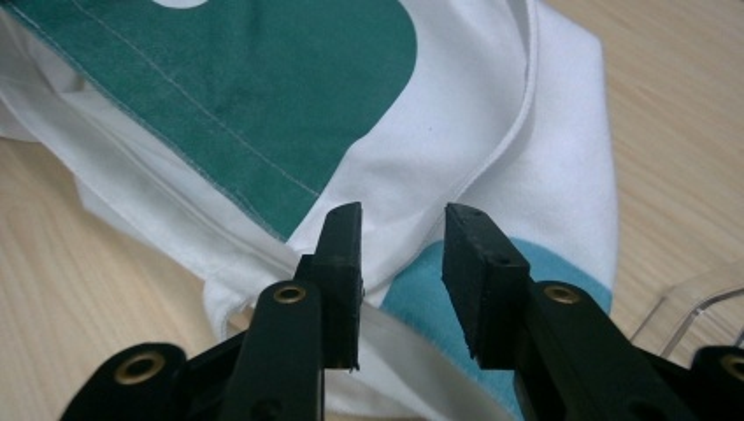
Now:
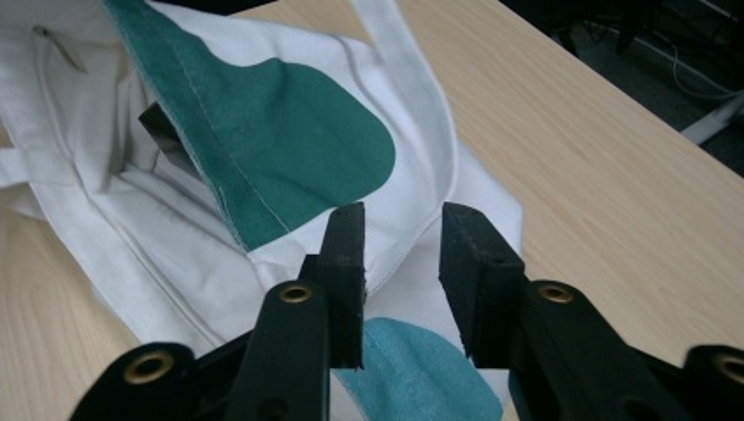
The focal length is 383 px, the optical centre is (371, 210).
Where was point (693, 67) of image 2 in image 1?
out of view
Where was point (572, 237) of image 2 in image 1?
[630, 107]
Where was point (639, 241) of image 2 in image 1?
[707, 105]
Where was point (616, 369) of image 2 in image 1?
on the gripper
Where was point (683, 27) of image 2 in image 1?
out of view
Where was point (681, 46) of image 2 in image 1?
out of view
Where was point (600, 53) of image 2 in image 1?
out of view
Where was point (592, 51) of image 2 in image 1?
out of view
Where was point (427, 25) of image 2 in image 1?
out of view
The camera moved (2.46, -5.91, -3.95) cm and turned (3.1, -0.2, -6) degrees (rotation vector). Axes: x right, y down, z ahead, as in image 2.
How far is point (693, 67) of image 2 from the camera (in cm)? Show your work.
Same point in image 1: out of view, so can't triangulate
Depth by eye ≈ 152.4 cm
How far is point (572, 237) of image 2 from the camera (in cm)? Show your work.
Same point in image 1: (630, 107)
Lens distortion: small
With the camera's turn undone = (630, 107) rotated by (-3.1, 0.2, 6) degrees = (637, 156)
Parallax in y = 156 - 237 = -81 px
Pixels from centre = 156 - 210 = -54 px
Depth = (focal length · move down - pixels from centre · move ahead) / parallax = (383 · (-5.91) - (-54) · (-3.95)) / (-81) = (-2263.53 - 213.3) / (-81) = -2476.83 / (-81) = 30.6 cm
